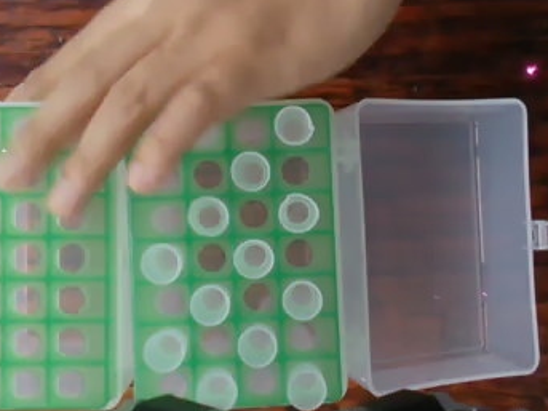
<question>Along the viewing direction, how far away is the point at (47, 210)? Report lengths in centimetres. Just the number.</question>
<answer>29.4</answer>
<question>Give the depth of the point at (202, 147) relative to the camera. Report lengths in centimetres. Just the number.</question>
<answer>29.1</answer>
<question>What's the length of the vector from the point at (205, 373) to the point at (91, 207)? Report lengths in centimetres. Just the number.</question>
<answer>8.1</answer>
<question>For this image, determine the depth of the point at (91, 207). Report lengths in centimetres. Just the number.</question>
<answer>29.3</answer>
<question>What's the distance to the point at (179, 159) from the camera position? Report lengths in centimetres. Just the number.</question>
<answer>27.4</answer>
